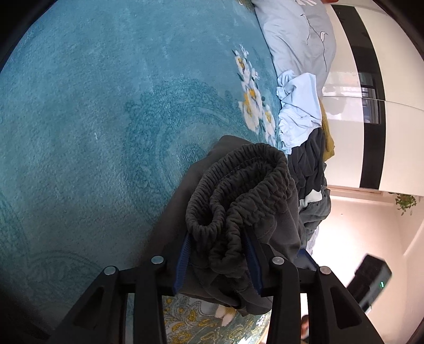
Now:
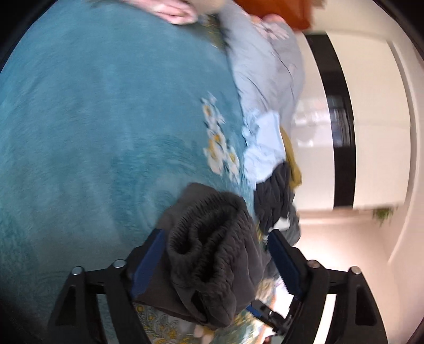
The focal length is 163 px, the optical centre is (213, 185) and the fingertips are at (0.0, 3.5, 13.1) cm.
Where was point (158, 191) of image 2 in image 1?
[184, 144]
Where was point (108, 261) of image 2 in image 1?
[117, 235]
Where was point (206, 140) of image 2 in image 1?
[240, 92]
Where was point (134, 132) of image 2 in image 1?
[155, 73]
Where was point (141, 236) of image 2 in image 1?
[162, 200]
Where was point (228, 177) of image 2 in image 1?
[264, 137]
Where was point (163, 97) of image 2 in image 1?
[190, 41]
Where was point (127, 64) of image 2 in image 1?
[146, 7]
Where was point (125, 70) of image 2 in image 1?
[143, 12]
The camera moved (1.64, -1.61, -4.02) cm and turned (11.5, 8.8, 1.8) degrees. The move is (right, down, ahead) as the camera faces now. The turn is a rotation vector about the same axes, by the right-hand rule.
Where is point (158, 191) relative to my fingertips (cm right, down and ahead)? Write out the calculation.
In image 1: (184, 144)
Lens distortion: too large to triangulate
Estimated depth ≈ 19.6 cm
Right of the camera ≈ -7.0 cm
Down from the camera ≈ 0.8 cm
From the fingertips = (right, down, depth) - fingertips = (-7.0, 0.8, 19.6) - (0.0, 3.5, 13.1) = (-7.0, -2.7, 6.5) cm
Would the fingertips close on that exact spot? no
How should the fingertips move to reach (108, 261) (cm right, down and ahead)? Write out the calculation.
In image 1: (117, 235)
Lens distortion: too large to triangulate
Estimated depth ≈ 12.5 cm
Right of the camera ≈ -10.6 cm
Down from the camera ≈ 7.7 cm
From the fingertips = (right, down, depth) - fingertips = (-10.6, 7.7, 12.5) - (0.0, 3.5, 13.1) = (-10.6, 4.2, -0.6) cm
Would the fingertips close on that exact spot? no
